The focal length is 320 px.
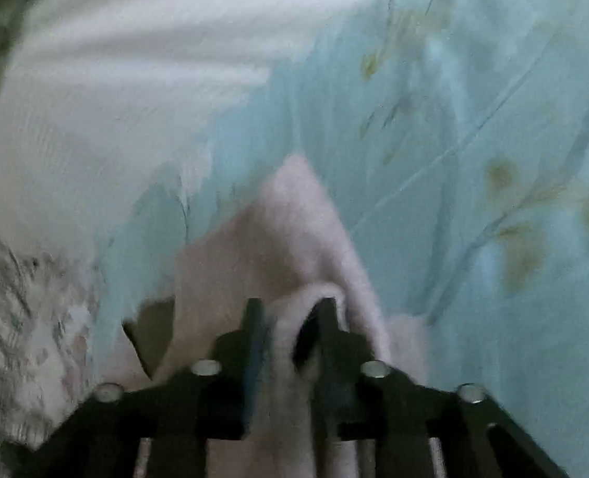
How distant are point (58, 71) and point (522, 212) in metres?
0.448

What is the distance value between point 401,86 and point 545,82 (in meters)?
0.092

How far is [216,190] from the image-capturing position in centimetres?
31.9

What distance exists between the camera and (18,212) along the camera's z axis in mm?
477

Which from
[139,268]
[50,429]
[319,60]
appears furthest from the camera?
[50,429]

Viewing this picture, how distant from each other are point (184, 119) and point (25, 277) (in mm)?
712

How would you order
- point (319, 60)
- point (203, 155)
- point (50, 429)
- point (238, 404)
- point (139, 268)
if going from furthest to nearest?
point (50, 429), point (139, 268), point (203, 155), point (319, 60), point (238, 404)

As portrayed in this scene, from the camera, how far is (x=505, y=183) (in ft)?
0.385

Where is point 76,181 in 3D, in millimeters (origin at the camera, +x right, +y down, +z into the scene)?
(-340, -87, 416)

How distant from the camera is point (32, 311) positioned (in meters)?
0.624

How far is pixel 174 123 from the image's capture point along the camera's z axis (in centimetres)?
35.4

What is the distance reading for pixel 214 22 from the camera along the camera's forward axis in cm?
25.9

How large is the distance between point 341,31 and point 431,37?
0.107 m

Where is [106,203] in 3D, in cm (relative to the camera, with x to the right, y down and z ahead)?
(-30.7, -5.7, 46.2)

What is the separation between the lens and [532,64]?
109 millimetres

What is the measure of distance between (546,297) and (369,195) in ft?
0.370

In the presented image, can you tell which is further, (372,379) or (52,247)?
(52,247)

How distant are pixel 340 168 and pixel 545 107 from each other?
132mm

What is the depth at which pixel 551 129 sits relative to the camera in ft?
0.332

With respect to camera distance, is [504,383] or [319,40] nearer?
[504,383]

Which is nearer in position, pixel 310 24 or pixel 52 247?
pixel 310 24

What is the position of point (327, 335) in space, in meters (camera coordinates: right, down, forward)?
(0.011, 0.032, 0.102)

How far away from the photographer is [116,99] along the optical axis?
1.037ft
